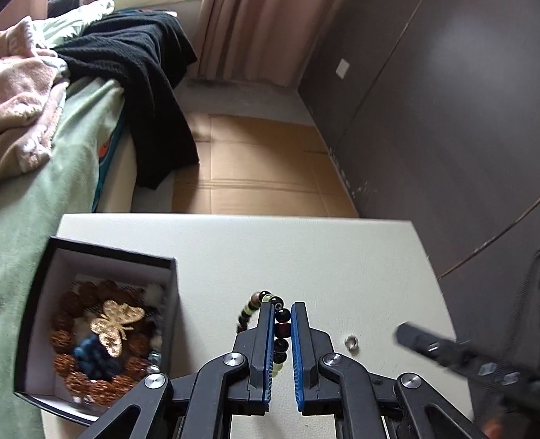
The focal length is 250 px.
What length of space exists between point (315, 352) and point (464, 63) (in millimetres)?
829

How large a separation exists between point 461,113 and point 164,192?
0.943 meters

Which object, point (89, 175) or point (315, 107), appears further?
point (315, 107)

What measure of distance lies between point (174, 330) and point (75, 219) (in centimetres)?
15.3

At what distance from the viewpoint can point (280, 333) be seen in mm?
110

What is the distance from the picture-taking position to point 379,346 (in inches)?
8.19

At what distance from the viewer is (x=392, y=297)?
245 millimetres

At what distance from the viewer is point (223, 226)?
0.810 feet

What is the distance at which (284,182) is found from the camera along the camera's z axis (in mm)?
970

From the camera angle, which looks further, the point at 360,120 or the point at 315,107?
the point at 315,107

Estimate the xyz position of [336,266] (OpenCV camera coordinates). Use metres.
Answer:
(0.068, 0.047, 0.253)

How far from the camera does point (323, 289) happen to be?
0.766 ft

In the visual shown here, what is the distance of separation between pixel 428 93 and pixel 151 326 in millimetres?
875

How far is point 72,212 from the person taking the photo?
9.70 inches

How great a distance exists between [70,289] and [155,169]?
65.3 centimetres

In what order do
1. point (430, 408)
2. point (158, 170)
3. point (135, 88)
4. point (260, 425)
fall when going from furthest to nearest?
point (158, 170) → point (135, 88) → point (260, 425) → point (430, 408)

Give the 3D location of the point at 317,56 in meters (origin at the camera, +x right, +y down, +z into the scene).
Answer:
(0.266, -0.968, 1.259)

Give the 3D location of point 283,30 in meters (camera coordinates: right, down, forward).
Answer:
(0.060, -1.044, 1.117)

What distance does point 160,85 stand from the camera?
54.6 centimetres

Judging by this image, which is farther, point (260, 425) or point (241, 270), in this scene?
point (241, 270)

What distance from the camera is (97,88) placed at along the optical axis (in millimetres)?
354

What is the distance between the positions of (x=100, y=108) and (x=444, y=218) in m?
0.835

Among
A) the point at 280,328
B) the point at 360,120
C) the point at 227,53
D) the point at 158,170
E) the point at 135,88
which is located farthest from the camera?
the point at 227,53
